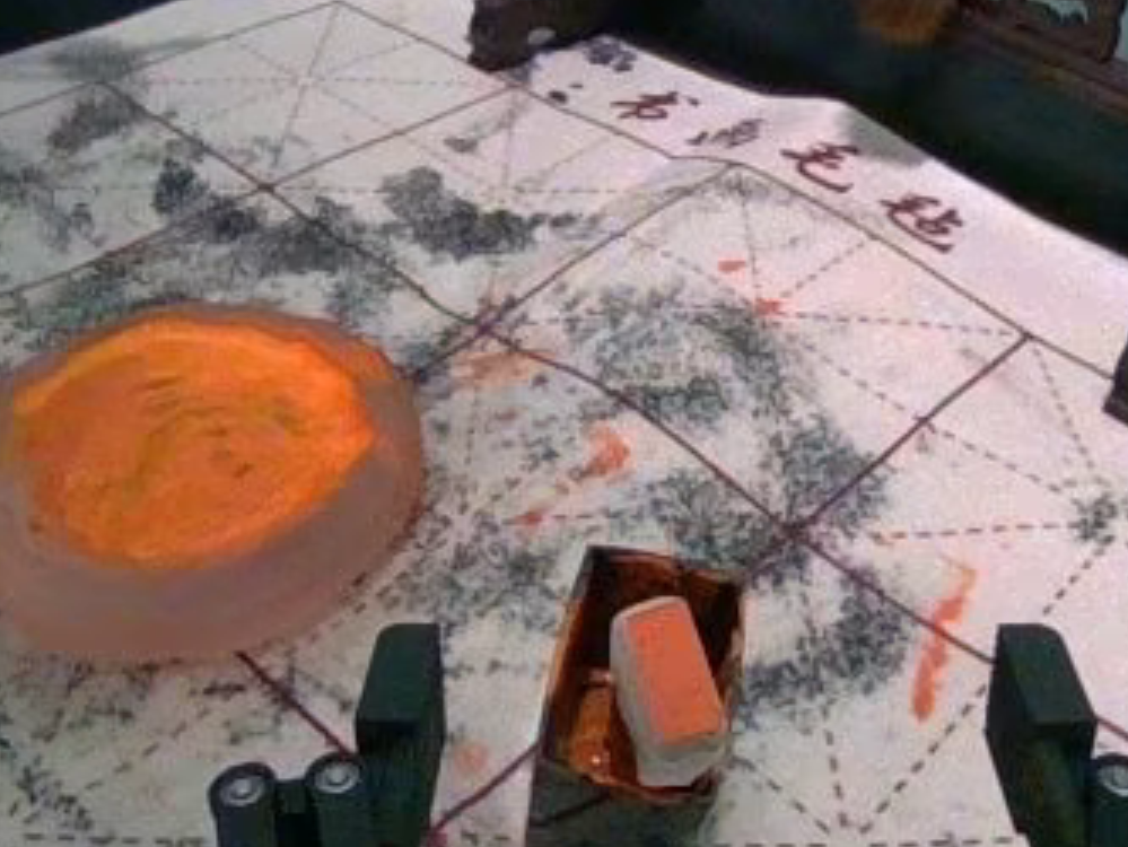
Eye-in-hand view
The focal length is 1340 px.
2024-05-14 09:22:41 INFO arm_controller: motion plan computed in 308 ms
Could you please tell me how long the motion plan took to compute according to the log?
The motion plan took 308 ms to compute.
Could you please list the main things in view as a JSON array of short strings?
["round dish with orange contents", "small open box", "pale block with an orange face", "white mat with grid lines", "dark gripper fingers"]
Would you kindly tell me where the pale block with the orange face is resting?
It is resting in the small open box.
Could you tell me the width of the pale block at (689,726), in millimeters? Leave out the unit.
14
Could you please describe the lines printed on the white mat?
The mat has a grid of solid dark lines, with dashed lines crossing inside the squares.
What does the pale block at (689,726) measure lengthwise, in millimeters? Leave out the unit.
25
